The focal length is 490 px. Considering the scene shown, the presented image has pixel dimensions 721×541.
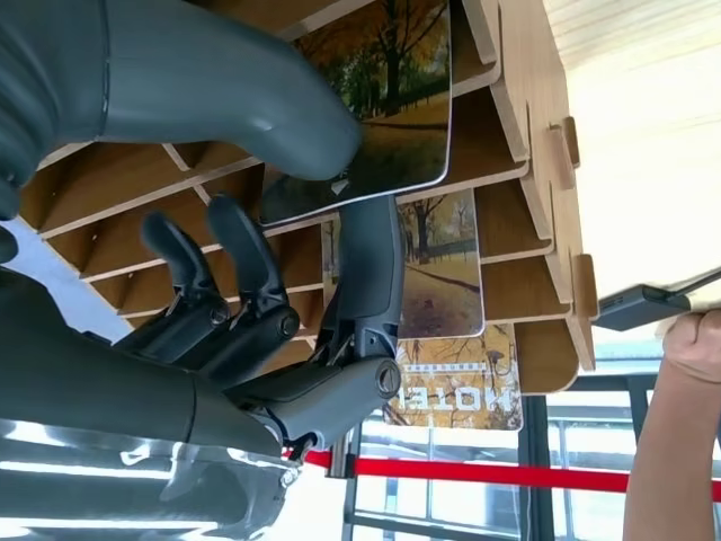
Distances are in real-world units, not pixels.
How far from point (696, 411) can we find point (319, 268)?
0.467 metres

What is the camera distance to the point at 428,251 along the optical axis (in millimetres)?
155

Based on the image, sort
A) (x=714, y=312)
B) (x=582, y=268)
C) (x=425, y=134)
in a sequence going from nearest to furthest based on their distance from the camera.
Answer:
(x=425, y=134), (x=582, y=268), (x=714, y=312)

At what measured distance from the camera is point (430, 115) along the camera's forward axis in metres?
0.112

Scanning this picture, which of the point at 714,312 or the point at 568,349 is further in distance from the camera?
the point at 714,312

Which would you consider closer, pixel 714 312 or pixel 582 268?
pixel 582 268

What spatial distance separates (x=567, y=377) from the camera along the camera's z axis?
174mm

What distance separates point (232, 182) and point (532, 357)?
0.128 m

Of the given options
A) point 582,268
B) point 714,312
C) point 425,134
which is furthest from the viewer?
point 714,312

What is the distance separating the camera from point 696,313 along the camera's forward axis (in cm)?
48.0

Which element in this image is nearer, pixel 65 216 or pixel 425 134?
pixel 425 134

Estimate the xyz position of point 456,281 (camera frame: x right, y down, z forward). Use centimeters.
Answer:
(2.9, 0.3, 14.8)

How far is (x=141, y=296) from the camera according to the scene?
23.3cm

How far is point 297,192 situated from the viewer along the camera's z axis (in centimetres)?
13.1

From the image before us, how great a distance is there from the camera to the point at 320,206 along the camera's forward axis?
0.128 m

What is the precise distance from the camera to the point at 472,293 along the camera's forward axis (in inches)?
5.72

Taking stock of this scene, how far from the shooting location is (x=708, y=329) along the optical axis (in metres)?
0.465

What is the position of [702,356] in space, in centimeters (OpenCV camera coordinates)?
(31.7, 8.0, 47.1)

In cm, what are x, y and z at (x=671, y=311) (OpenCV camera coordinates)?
(27.9, 3.7, 45.5)

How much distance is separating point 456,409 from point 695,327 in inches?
15.67

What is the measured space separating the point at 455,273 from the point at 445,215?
18 millimetres

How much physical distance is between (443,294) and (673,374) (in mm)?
456
